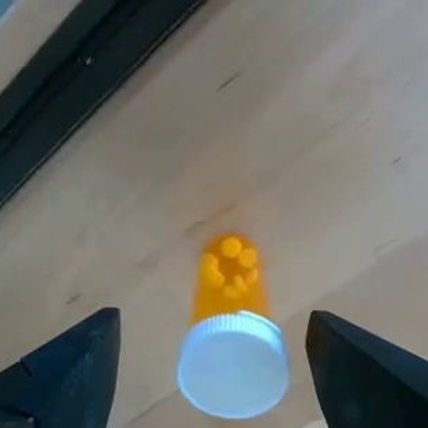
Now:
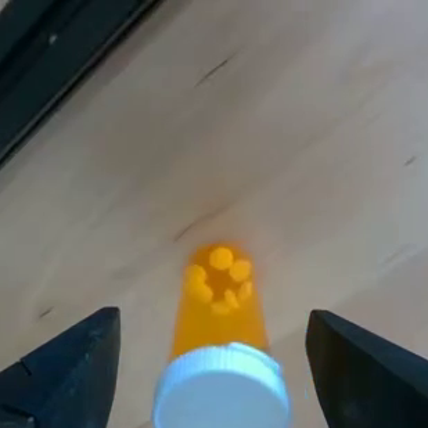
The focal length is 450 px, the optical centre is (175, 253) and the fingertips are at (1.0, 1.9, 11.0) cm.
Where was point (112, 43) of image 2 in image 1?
[137, 64]
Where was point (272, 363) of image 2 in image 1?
[273, 326]
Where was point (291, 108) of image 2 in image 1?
[292, 116]
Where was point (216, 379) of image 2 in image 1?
[227, 339]
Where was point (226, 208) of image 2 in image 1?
[234, 206]
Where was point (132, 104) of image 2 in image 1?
[153, 115]
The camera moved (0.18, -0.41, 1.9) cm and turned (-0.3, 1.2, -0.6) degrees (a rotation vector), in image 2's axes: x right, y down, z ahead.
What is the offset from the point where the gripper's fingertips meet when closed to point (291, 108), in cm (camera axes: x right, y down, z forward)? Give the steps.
In image 1: (292, 116)
Lens distortion: small
Corrected for the turn = (292, 116) rotated by (0.3, -1.2, 0.6) degrees = (284, 115)
Shift in x = 284 - 291 = -7 px, too small to triangulate
Estimated depth ≈ 12.7 cm
Right of the camera = (x - centre x) · depth / focal length = (291 - 175) · 12.7 / 450 = 3.3 cm
Down from the camera = (y - centre y) · depth / focal length = (108 - 253) · 12.7 / 450 = -4.1 cm
From the fingertips = (right, down, depth) - fingertips = (3.3, -4.1, 12.7) - (1.0, 1.9, 11.0) = (2.3, -6.0, 1.7) cm
Between the fingers? no
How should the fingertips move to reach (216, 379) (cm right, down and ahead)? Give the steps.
In image 1: (227, 339)
Lens distortion: small
Corrected for the turn = (227, 339) rotated by (0.3, -1.2, 0.6) degrees = (217, 337)
Shift in y = 337 - 379 = -42 px
Pixels from centre = 337 - 253 = 84 px
Depth = (focal length · move down - pixels from centre · move ahead) / shift = (450 · (-0.41) - 84 · 1.9) / (-42) = (-184.5 - 159.6) / (-42) = -344.1 / (-42) = 8.2 cm
Right of the camera = (x - centre x) · depth / focal length = (216 - 175) · 8.2 / 450 = 0.7 cm
Down from the camera = (y - centre y) · depth / focal length = (379 - 253) · 8.2 / 450 = 2.3 cm
From the fingertips = (right, down, depth) - fingertips = (0.7, 2.3, 8.2) - (1.0, 1.9, 11.0) = (-0.3, 0.4, -2.8) cm
Between the fingers? maybe
